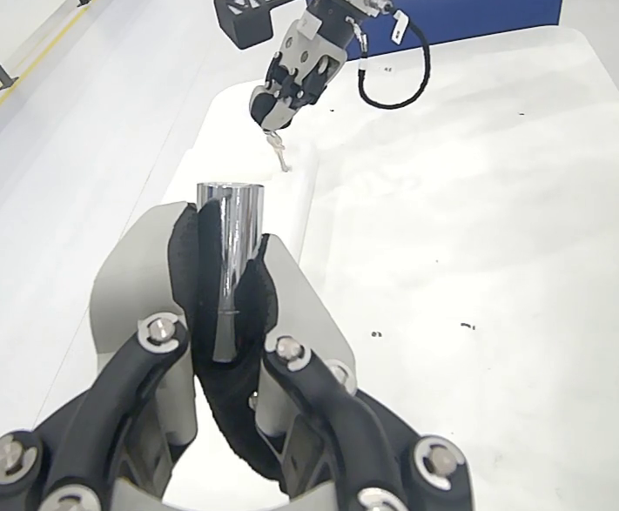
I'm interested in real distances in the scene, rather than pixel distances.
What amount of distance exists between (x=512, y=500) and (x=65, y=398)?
120.2 cm

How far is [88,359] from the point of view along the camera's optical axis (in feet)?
3.919

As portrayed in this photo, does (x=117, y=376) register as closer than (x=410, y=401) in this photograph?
Yes

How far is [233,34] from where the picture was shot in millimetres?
355

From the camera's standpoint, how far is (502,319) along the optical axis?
0.415m

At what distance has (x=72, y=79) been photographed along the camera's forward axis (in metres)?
2.603

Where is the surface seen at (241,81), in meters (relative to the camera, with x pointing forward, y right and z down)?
(2.030, -0.331, -0.871)

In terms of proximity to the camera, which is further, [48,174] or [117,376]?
[48,174]

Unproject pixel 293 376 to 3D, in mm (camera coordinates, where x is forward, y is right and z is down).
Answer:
(87, -3, 25)

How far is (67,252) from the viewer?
152.4 cm

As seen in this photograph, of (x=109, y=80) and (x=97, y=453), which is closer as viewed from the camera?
(x=97, y=453)

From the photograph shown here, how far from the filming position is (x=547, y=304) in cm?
41.6

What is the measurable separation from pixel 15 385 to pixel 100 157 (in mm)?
1166

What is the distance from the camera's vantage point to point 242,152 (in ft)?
2.165

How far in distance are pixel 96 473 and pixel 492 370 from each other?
1.247ft

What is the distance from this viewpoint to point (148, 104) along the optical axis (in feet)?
6.894

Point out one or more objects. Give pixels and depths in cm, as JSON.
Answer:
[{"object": "lock", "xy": [234, 210], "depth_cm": 11.9}, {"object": "small silver key", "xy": [279, 151], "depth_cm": 54.2}]

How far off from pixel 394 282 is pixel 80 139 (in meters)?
2.181
